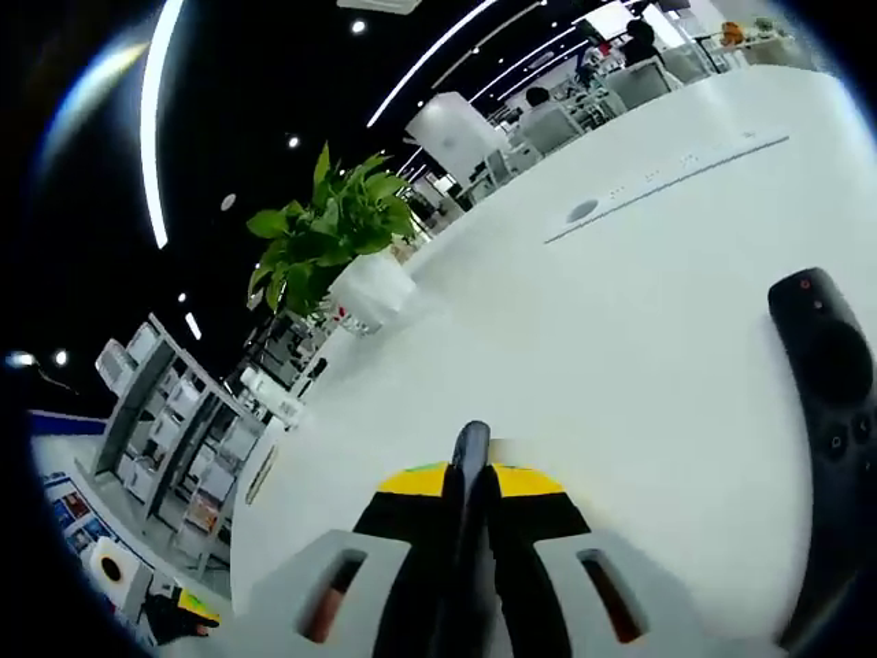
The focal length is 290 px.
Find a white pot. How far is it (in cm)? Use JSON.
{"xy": [373, 288], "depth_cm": 50.6}
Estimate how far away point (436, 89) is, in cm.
405.8
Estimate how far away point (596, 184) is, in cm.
28.5
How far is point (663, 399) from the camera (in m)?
0.089
